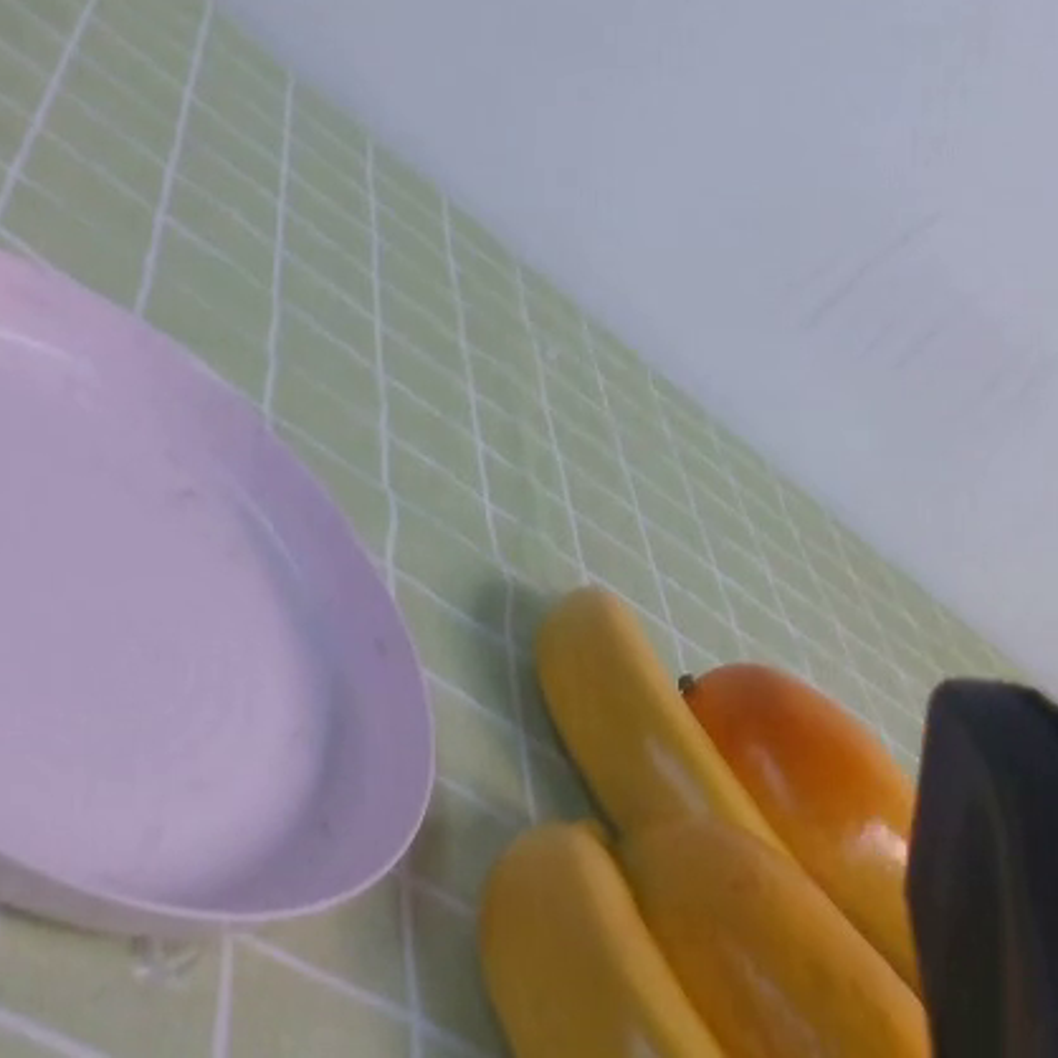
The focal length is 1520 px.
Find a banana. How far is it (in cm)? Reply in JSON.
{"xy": [623, 717], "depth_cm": 40.9}
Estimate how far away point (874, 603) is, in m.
0.772
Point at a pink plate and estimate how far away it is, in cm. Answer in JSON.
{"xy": [21, 578], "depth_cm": 31.5}
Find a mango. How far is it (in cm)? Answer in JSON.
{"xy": [806, 780], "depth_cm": 43.2}
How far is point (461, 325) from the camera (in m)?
0.624
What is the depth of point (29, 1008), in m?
0.248
